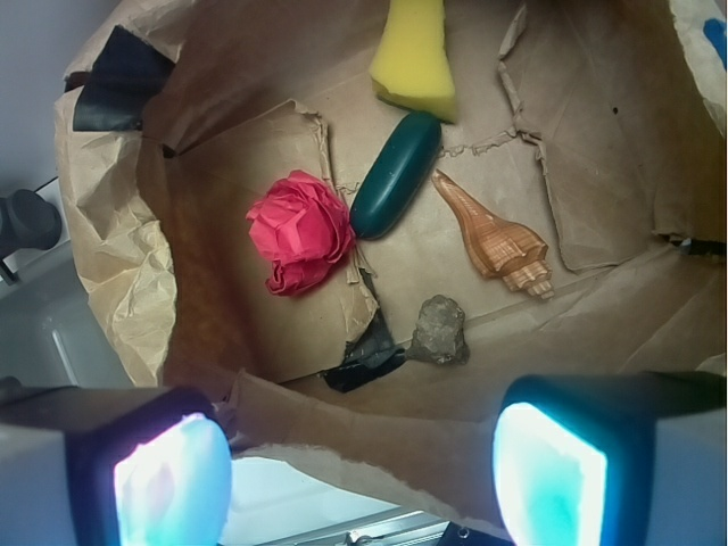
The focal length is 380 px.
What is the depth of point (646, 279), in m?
0.179
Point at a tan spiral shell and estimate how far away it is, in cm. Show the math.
Pixel: (504, 249)
Edge pixels: (474, 264), (502, 220)
Size in the image = √((502 - 474)² + (264 - 220)²) = 52 px
Real size ≈ 2.6 cm
Distance = focal length · real size / size in the image = 380 · 2.6 / 52 = 19.0 cm
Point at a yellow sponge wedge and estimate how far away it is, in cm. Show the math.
Pixel: (411, 68)
Edge pixels: (372, 61), (447, 61)
Size in the image = 447 - 372 = 75 px
Real size ≈ 3.7 cm
Distance = focal length · real size / size in the image = 380 · 3.7 / 75 = 18.7 cm
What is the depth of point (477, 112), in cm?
20.1
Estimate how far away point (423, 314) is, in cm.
19.1
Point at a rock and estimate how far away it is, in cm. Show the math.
Pixel: (438, 338)
Edge pixels: (436, 362), (446, 297)
Size in the image = √((446 - 436)² + (362 - 297)²) = 66 px
Real size ≈ 3.3 cm
Distance = focal length · real size / size in the image = 380 · 3.3 / 66 = 19.0 cm
